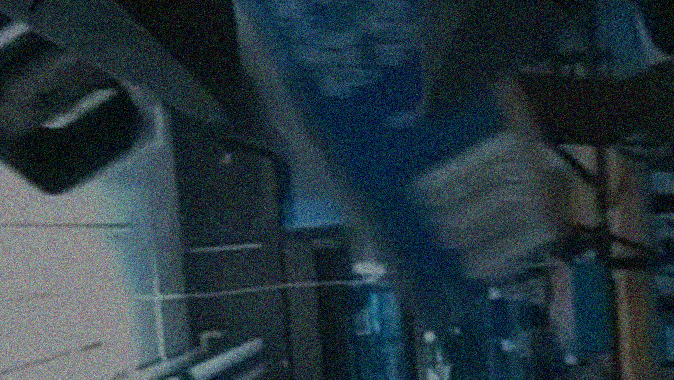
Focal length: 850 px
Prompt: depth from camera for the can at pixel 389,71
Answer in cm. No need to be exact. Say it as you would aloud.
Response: fourteen centimetres

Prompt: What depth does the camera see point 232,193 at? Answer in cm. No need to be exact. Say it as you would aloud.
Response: four hundred eighty-eight centimetres

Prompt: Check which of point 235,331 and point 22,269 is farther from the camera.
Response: point 235,331

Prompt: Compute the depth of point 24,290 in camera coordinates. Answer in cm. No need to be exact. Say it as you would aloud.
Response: three hundred sixty-one centimetres

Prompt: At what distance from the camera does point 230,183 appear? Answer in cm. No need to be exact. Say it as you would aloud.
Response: four hundred eighty-eight centimetres

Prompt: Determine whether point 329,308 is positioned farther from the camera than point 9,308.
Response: yes

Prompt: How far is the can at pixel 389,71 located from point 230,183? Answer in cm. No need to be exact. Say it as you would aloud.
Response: four hundred seventy-eight centimetres

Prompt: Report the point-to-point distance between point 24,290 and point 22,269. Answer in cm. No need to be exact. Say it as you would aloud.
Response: nine centimetres

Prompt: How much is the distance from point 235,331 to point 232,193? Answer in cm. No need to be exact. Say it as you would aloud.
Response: seventy-nine centimetres

